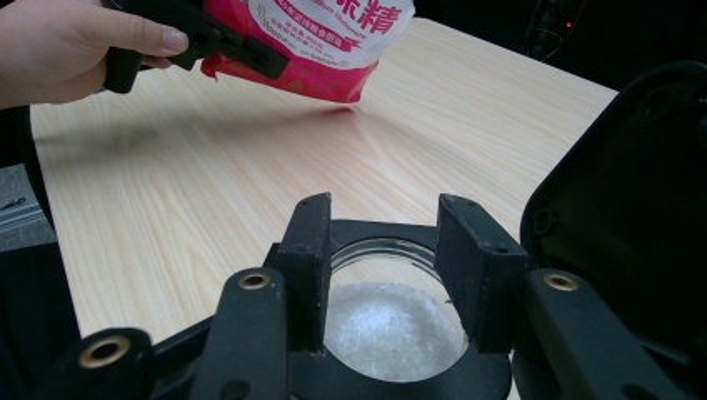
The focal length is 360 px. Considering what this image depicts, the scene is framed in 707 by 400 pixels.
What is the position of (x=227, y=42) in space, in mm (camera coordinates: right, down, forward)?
(-94, -118, 270)

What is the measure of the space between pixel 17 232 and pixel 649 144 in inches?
56.16

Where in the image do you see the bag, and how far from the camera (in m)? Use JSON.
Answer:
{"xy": [324, 37], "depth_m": 0.276}

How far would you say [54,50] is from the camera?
0.234 metres

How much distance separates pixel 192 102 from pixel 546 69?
46.8 centimetres

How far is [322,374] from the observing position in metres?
0.105

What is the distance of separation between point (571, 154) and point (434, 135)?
0.243 m

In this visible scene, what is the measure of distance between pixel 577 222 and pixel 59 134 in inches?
16.28

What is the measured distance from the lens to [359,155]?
33.0 cm

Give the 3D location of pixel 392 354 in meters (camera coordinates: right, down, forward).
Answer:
(0.015, 0.060, 0.139)

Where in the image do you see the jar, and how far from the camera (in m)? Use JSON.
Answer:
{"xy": [392, 322], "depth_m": 0.146}

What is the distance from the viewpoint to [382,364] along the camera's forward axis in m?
0.137

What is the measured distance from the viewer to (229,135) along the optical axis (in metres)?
0.344

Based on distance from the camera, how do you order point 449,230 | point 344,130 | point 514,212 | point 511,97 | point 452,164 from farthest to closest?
point 511,97 → point 344,130 → point 452,164 → point 514,212 → point 449,230

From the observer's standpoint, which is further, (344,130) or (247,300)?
(344,130)

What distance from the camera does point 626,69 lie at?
1.573 meters

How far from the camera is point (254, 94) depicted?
408 millimetres

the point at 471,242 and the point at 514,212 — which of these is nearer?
the point at 471,242

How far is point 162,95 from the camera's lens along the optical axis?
395mm
